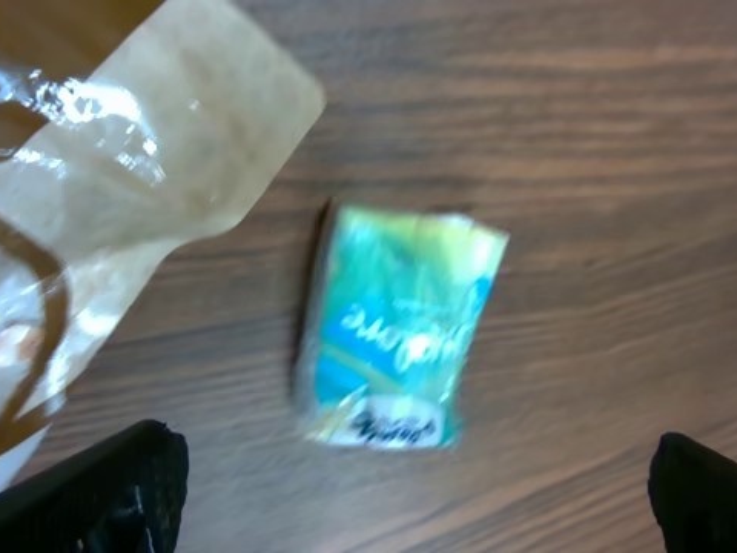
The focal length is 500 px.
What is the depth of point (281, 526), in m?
0.178
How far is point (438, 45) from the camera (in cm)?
15.2
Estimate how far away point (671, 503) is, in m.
0.089
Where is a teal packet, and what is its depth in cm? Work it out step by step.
Position in the image: (407, 263)
Opposite edges: (364, 446), (420, 214)
Size in the image = sqrt((420 - 364)^2 + (446 - 214)^2) = 239 px
Physical size: about 6.9 cm
Distance from the camera = focal length * physical size / size in the image = 500 * 6.9 / 239 = 14.4 cm
